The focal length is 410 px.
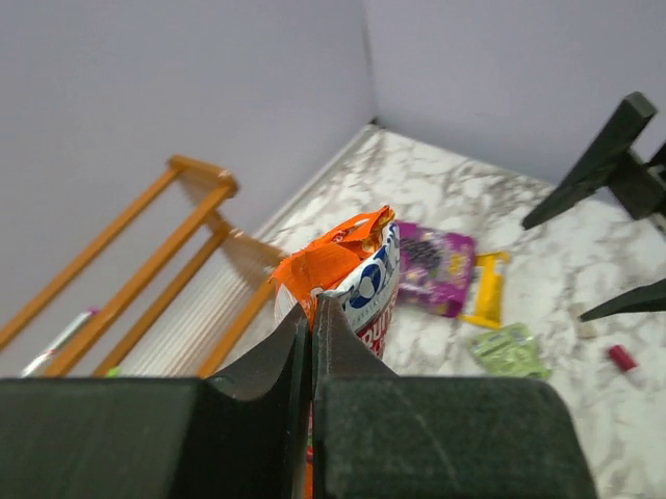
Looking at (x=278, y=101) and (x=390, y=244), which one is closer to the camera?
(x=390, y=244)

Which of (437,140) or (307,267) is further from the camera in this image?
(437,140)

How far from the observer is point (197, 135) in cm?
63.0

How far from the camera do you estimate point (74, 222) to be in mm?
538

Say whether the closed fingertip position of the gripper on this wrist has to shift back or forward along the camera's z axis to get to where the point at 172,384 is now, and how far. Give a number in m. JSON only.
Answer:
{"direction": "back", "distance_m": 0.116}

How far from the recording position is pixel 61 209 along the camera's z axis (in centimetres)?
51.9

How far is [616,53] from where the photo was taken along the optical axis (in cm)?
58.9

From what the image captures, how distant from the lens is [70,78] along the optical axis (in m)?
0.470

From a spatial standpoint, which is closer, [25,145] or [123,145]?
[25,145]

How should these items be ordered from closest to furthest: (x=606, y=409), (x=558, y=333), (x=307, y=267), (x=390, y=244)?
(x=307, y=267) < (x=390, y=244) < (x=606, y=409) < (x=558, y=333)

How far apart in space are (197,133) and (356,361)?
62.2 centimetres

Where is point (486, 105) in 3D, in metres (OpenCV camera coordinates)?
(0.289, -0.289, 0.783)

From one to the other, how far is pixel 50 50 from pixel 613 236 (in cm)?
83.5

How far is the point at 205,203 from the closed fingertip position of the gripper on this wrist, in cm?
34.7

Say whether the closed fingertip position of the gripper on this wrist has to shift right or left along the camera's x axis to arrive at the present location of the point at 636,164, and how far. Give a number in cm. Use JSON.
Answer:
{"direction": "right", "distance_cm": 23.0}

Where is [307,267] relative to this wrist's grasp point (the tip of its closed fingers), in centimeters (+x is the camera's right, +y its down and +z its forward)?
(-0.4, -1.4, 0.2)

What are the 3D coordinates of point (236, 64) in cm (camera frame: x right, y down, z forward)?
(-15.7, -29.7, 63.4)

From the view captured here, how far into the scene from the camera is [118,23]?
0.485 metres

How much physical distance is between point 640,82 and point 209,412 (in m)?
0.772

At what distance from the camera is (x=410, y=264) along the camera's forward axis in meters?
0.641

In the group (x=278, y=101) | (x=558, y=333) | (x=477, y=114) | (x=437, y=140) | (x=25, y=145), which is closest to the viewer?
(x=25, y=145)

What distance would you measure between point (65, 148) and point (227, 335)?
0.994 ft

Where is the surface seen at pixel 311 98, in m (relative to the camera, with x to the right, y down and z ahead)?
(-0.049, -0.306, 0.793)

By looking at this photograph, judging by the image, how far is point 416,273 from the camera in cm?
63.0

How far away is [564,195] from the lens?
1.048 ft

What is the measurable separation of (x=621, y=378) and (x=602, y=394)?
0.037 metres

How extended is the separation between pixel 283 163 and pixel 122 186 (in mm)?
319
